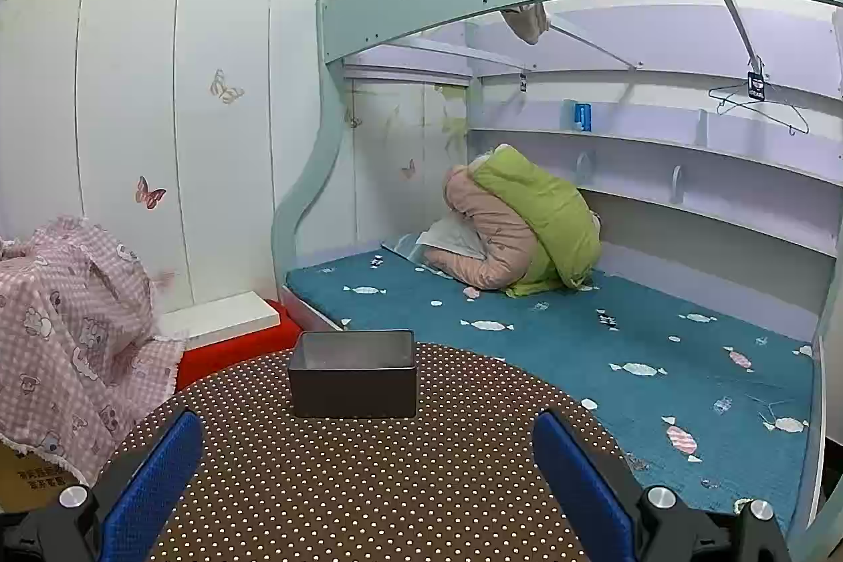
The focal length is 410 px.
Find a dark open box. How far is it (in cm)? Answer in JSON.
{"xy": [352, 375], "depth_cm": 44.5}
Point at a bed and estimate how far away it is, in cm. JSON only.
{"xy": [601, 355], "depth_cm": 105.3}
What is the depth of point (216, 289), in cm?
167.7
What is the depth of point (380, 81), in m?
1.771
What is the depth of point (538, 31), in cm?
88.5
